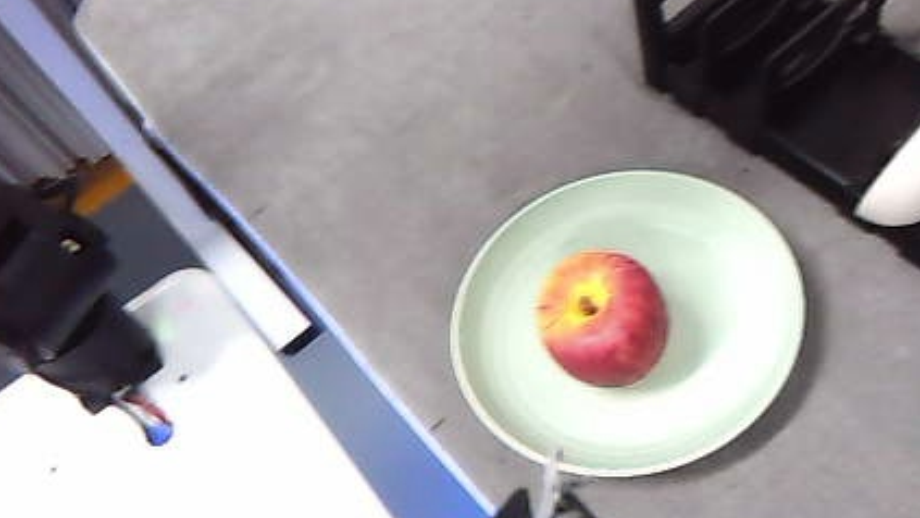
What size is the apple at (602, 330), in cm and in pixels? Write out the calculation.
Actual size ≈ 7.3 cm
Opposite edges: (602, 251), (602, 386)
Apparent size = 386 - 251 = 135 px
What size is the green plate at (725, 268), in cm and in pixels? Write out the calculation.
Actual size ≈ 19.8 cm
Opposite edges: (451, 323), (801, 323)
Apparent size = 801 - 451 = 350 px
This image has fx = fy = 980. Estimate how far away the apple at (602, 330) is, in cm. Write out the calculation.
Depth = focal length * actual size / apparent size = 980 * 7.3 / 135 = 53.0 cm
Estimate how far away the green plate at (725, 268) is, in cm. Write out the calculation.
Depth = focal length * actual size / apparent size = 980 * 19.8 / 350 = 55.4 cm
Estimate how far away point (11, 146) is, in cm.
170.2
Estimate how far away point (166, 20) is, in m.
0.798
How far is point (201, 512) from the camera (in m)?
0.569
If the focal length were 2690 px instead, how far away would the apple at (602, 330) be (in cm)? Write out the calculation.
Depth = focal length * actual size / apparent size = 2690 * 7.3 / 135 = 145.5 cm
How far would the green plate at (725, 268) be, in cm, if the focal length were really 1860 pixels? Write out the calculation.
Depth = focal length * actual size / apparent size = 1860 * 19.8 / 350 = 105.2 cm
